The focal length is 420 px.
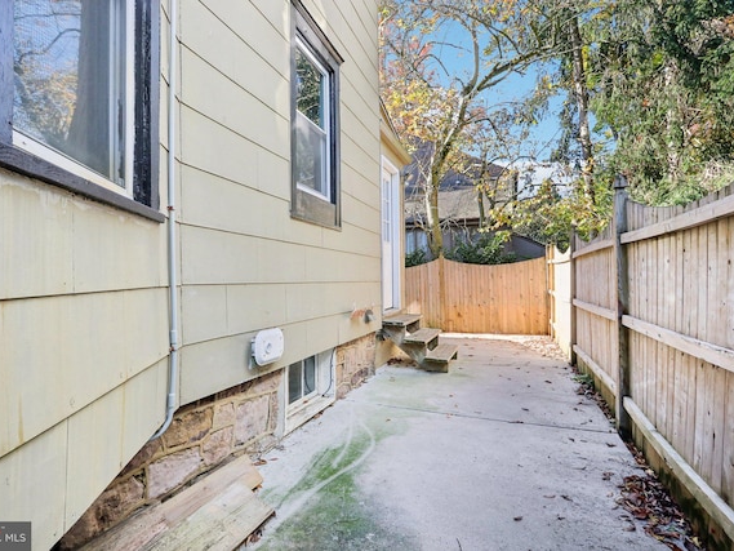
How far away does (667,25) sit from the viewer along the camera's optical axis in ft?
23.0

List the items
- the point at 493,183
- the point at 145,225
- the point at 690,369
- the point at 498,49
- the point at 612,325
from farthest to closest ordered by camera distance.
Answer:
the point at 493,183
the point at 498,49
the point at 612,325
the point at 690,369
the point at 145,225

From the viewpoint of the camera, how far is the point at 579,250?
5.35 metres

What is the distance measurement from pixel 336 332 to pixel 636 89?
7603mm

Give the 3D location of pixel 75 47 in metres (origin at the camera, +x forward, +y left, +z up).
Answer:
(1.21, 0.85, 0.67)

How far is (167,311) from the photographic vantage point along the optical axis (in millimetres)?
1872

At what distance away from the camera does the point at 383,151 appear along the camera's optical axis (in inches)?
239

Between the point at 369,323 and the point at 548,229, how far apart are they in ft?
22.3

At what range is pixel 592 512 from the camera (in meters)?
2.30

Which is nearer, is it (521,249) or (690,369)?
(690,369)

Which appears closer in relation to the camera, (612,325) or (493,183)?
(612,325)

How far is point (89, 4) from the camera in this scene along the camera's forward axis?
1306mm

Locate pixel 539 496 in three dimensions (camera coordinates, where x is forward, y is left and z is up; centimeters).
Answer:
(248, -100, -127)

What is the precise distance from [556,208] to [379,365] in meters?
6.31

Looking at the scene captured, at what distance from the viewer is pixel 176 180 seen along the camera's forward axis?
6.61ft

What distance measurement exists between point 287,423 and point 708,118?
804 centimetres

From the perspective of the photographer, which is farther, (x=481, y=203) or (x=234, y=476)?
(x=481, y=203)

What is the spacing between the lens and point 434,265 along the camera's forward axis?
958 cm

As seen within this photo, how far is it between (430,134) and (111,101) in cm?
1073

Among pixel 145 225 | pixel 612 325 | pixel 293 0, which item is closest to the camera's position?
pixel 145 225

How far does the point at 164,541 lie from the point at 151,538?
0.18 feet

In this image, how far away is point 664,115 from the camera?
750cm

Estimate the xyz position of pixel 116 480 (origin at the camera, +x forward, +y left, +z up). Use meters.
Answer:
(1.86, 1.12, -0.92)
